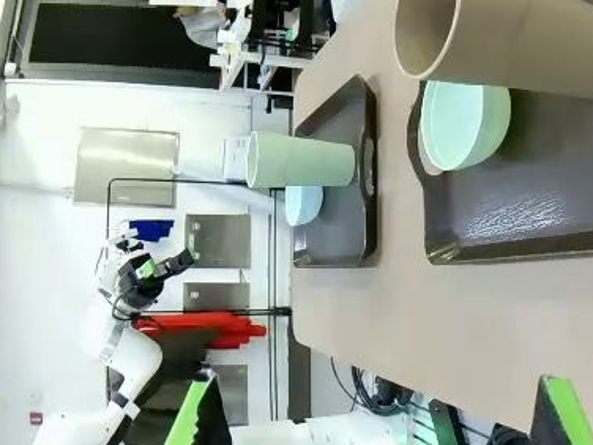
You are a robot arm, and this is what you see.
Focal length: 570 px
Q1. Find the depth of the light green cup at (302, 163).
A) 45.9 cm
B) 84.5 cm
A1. B)

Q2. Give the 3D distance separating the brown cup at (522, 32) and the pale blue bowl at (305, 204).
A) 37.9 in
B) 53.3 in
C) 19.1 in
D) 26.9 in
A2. D)

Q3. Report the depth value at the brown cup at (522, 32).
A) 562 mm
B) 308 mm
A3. B)

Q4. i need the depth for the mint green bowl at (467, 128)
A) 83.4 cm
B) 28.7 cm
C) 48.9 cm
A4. C)

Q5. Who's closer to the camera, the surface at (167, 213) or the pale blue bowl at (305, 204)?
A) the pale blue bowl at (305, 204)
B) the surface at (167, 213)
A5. A)

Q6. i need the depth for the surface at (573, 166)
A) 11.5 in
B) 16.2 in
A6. B)

